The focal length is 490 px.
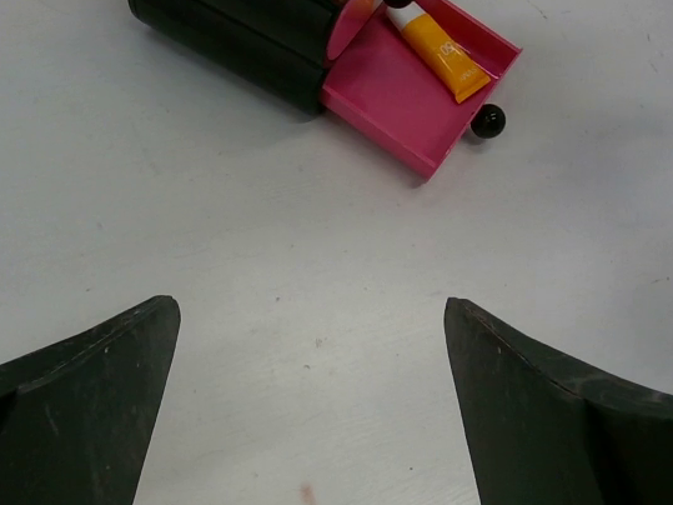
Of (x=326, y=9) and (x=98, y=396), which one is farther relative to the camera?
(x=326, y=9)

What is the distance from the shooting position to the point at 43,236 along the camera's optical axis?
1.196ft

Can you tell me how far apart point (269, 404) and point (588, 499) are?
0.295 m

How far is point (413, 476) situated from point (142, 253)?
0.839ft

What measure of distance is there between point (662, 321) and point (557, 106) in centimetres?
22.6

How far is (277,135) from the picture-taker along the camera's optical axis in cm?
43.1

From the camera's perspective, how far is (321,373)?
0.356 metres

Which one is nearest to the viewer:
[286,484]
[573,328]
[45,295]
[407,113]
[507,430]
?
[507,430]

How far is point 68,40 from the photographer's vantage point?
438 mm

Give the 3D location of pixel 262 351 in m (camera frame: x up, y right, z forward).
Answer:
(-0.072, -0.054, 0.355)

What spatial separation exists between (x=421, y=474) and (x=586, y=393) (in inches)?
11.56

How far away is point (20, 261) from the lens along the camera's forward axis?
13.96 inches

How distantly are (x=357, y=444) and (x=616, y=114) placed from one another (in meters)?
0.418

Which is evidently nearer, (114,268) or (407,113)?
(114,268)

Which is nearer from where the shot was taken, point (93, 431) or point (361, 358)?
point (93, 431)

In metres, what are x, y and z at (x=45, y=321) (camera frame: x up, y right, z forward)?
(-0.049, -0.207, 0.341)

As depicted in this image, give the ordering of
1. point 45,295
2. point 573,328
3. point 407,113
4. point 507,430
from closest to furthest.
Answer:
1. point 507,430
2. point 45,295
3. point 573,328
4. point 407,113

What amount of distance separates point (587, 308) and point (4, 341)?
445 millimetres

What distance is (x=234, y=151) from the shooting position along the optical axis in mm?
418

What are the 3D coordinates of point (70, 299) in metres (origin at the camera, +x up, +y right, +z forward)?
(-0.034, -0.193, 0.349)

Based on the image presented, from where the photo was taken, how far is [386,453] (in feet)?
1.116

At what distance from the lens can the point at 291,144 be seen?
1.408 feet

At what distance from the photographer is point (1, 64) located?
1.372 ft
